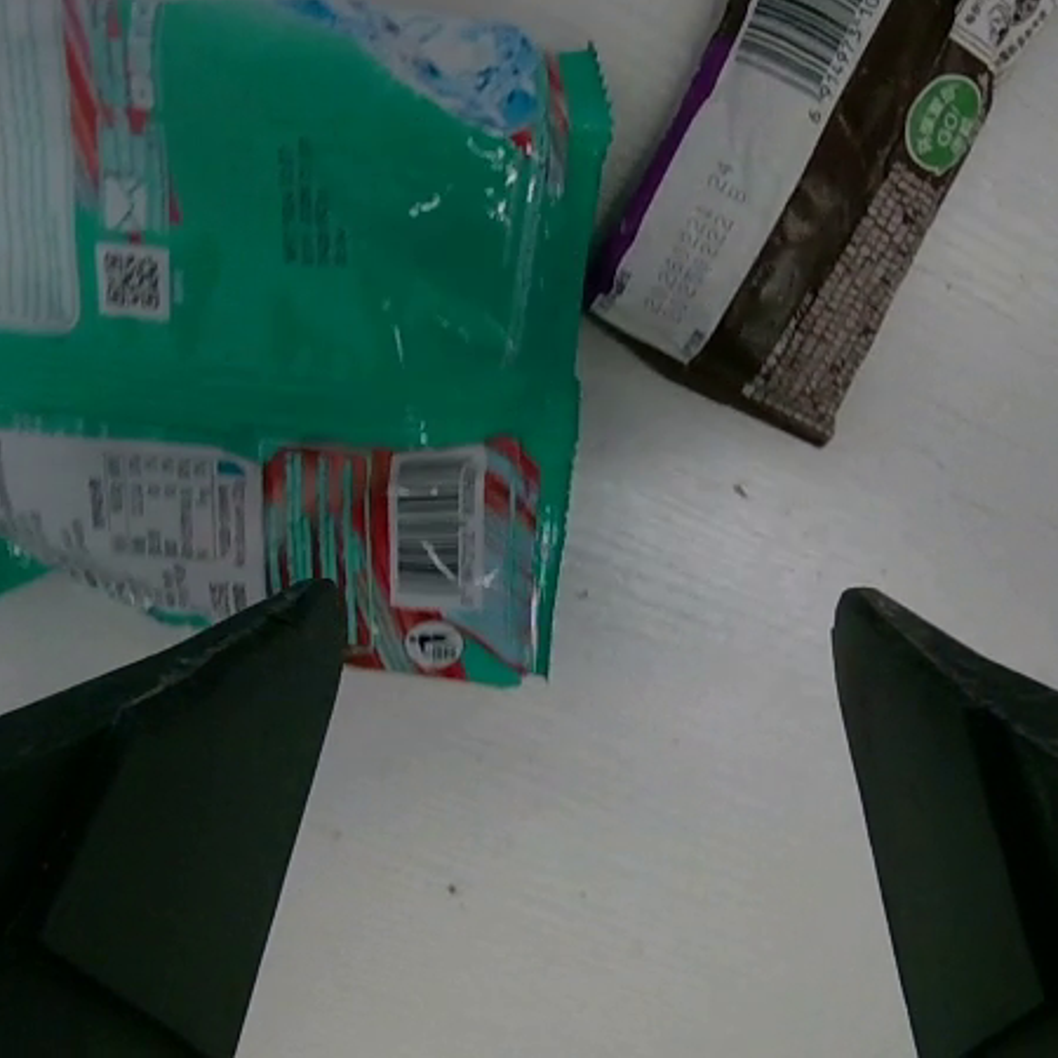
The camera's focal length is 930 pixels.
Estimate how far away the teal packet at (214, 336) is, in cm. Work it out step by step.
Real span ≈ 11.5 cm
Opposite edges: (182, 622), (252, 0)
Span in pixels = √((252 − 182)² + (622 − 0)²) = 626 px
Depth = focal length × real span ÷ span in pixels = 930 × 11.5 ÷ 626 = 17.1 cm
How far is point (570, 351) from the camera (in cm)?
17.6
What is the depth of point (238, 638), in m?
0.12
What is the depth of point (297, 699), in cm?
13.0
